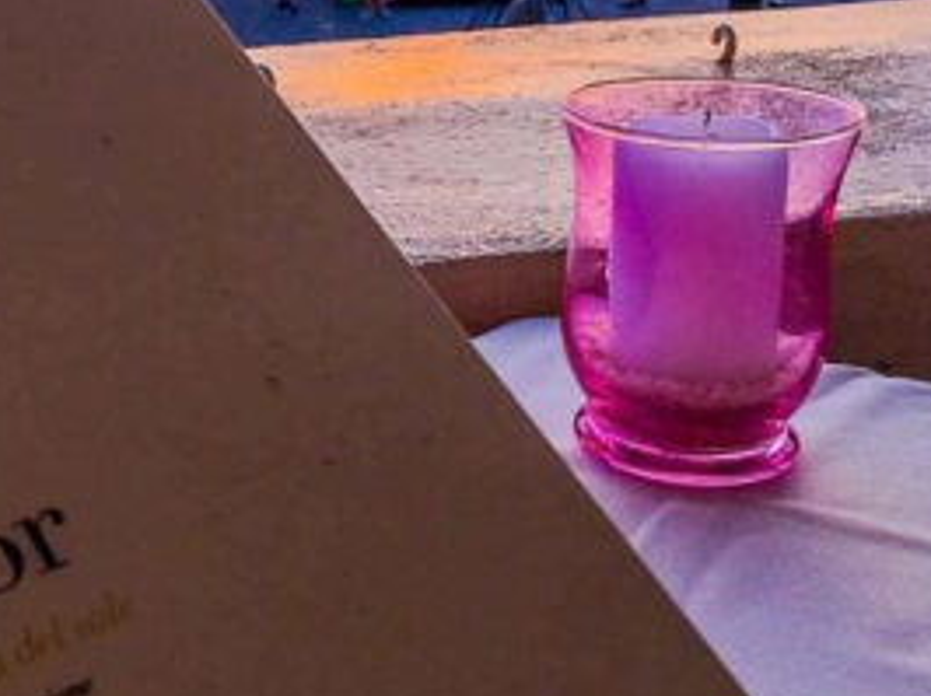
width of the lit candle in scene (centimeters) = 5.0
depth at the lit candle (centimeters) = 74.8
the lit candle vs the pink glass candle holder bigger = pink glass candle holder
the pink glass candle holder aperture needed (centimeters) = 7.5
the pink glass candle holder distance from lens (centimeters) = 74.9
